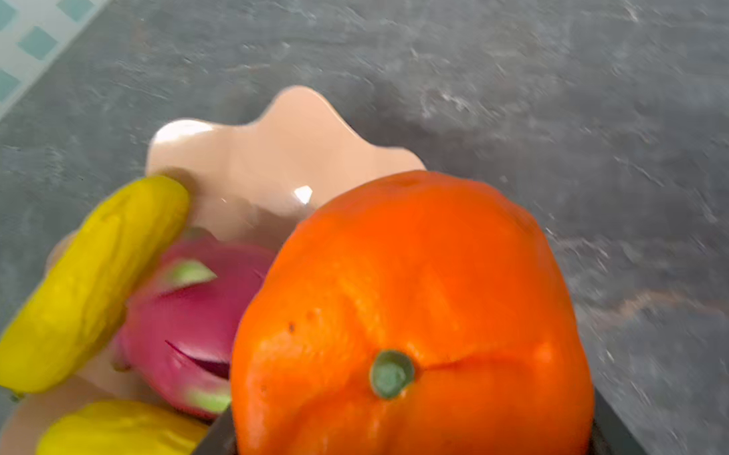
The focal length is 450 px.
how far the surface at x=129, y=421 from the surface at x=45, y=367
61mm
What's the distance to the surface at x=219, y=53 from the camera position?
424mm
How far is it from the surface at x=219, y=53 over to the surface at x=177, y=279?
264mm
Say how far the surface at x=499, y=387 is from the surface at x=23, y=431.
295mm
